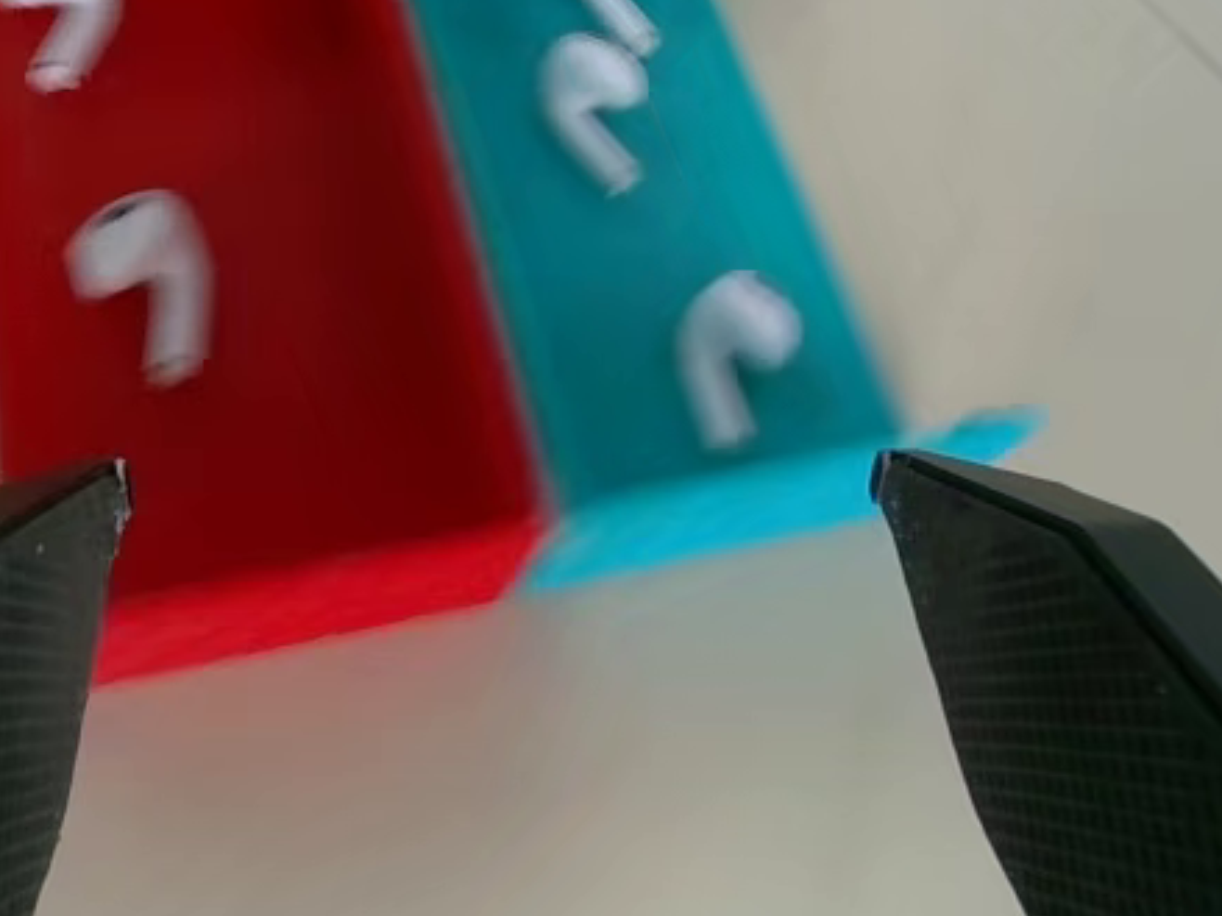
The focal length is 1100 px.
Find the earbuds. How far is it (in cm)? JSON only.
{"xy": [137, 265], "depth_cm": 20.9}
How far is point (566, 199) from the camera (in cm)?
24.1
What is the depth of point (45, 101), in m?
0.233
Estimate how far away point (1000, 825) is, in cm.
8.2
